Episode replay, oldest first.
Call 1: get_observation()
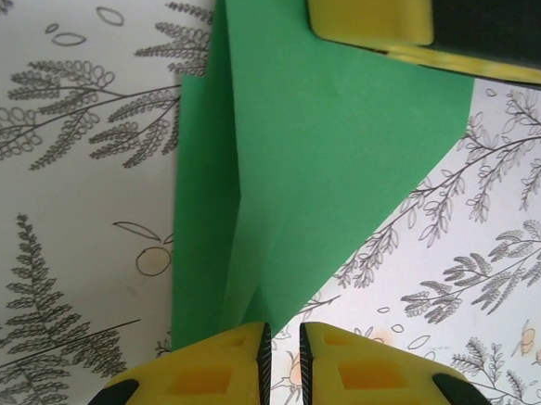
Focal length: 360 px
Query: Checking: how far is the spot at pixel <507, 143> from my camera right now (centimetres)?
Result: 14.3 cm, roughly.
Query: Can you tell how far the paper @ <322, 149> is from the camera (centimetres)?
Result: The paper @ <322, 149> sits about 10.8 cm away.
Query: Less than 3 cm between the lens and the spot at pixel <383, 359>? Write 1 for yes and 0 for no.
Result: 0
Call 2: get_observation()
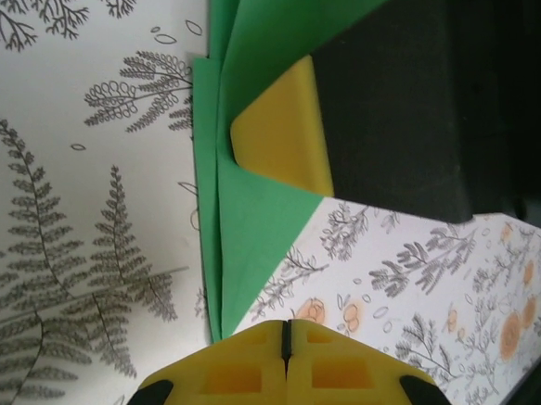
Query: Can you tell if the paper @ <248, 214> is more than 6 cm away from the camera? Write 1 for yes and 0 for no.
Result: 1
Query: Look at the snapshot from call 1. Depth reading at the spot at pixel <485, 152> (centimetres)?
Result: I'd say 13.8 cm.
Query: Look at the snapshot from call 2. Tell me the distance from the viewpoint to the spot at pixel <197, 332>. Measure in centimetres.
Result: Somewhere near 11.9 cm.
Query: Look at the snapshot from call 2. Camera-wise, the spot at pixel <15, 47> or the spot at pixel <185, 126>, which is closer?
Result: It looks like the spot at pixel <15, 47> is nearer.
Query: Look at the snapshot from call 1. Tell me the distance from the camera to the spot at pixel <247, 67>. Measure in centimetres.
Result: The depth is 9.4 cm.
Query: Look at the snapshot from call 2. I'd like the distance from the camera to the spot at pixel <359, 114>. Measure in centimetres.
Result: It's 8.5 cm away.
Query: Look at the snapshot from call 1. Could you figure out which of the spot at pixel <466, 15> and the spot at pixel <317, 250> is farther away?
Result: The spot at pixel <317, 250>.
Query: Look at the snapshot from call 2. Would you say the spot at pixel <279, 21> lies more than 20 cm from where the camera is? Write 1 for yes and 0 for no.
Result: 0
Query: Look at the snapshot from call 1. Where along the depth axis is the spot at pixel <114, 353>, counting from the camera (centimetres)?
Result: Depth: 9.4 cm.
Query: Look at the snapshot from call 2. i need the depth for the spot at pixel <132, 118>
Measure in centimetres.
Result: It's about 10.1 cm away.
